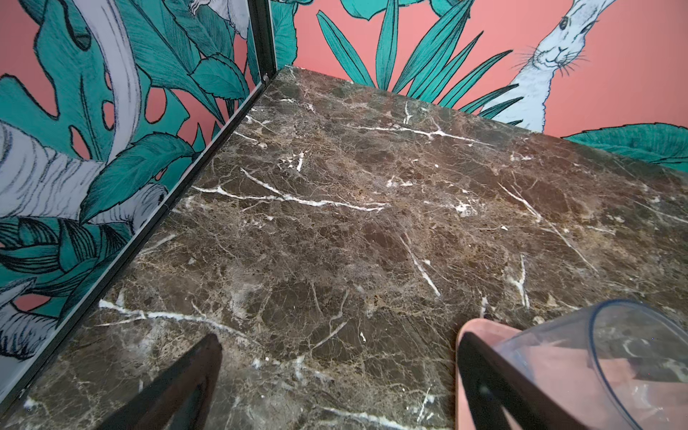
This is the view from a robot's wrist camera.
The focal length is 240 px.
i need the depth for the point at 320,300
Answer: Approximately 287mm.
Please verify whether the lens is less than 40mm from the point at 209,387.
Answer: No.
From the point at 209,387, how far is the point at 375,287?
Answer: Approximately 235mm.
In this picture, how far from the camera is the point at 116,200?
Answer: Approximately 315mm.
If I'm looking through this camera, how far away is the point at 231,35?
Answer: Approximately 440mm.
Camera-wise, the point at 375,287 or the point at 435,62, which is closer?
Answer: The point at 375,287.
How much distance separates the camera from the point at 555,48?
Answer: Approximately 406mm.
